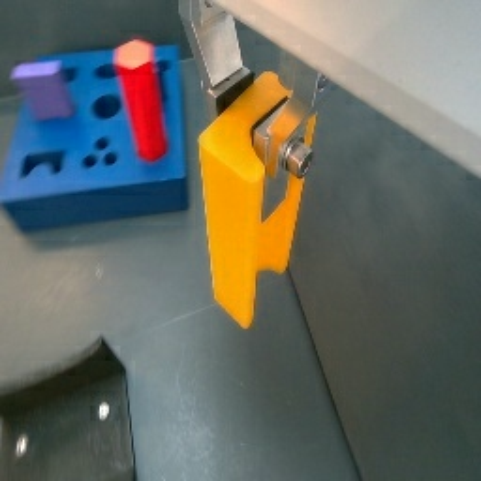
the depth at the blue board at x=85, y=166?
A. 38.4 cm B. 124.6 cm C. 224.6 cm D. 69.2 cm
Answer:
A. 38.4 cm
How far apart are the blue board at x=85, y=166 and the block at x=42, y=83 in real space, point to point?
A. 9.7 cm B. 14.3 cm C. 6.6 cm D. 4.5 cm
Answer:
A. 9.7 cm
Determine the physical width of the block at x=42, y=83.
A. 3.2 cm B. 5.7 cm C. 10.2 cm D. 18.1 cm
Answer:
B. 5.7 cm
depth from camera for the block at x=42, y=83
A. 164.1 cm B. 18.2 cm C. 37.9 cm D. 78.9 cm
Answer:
C. 37.9 cm
